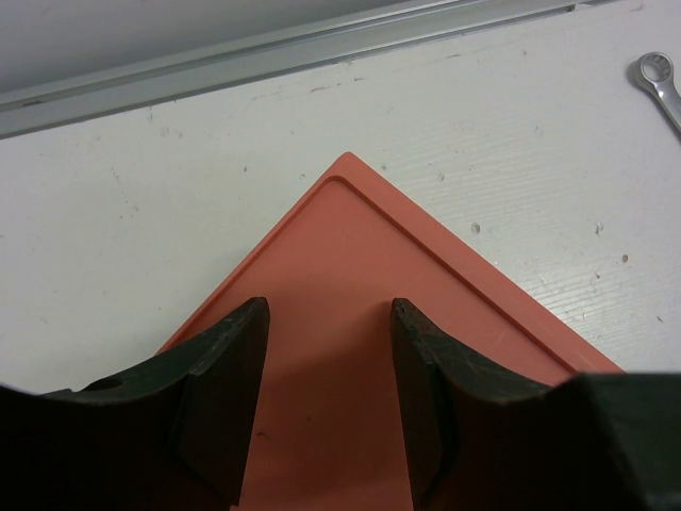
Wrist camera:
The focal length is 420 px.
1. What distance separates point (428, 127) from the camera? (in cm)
About 32.5 cm from the camera.
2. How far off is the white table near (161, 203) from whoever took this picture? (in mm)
Roughly 315 mm.
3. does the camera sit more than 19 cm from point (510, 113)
Yes
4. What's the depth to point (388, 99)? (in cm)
Estimated at 33.1 cm.
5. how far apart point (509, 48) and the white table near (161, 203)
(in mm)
Estimated: 305 mm.
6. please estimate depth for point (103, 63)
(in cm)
Its depth is about 35.7 cm.
